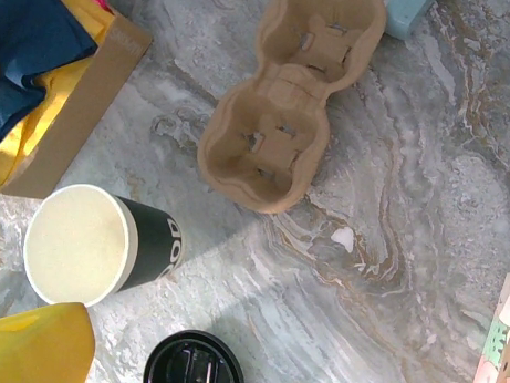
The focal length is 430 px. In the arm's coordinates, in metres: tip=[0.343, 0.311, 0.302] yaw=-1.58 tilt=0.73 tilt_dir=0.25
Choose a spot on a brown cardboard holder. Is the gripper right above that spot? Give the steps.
Brown cardboard holder: pixel (263, 141)
Where the gripper would land: (381, 282)
Error right in the image ≈ -0.099 m
Error up in the image ≈ 0.129 m
Image right, in the arm's axes = (cos(yaw), sin(yaw)) = (cos(-1.58), sin(-1.58)) = (-0.009, -1.000)
Image up, in the arm's axes = (-sin(yaw), cos(yaw)) = (1.000, -0.009)
Move = error right · image right + error up · image up = -0.099 · (-0.009, -1.000) + 0.129 · (1.000, -0.009) = (0.130, 0.098) m
Goal = tip + move = (0.343, 0.311) + (0.130, 0.098) = (0.473, 0.409) m
Length of the move = √(0.130² + 0.098²) = 0.163 m
Lined up (within 0.02 m)? 0.163 ≥ 0.02, so no
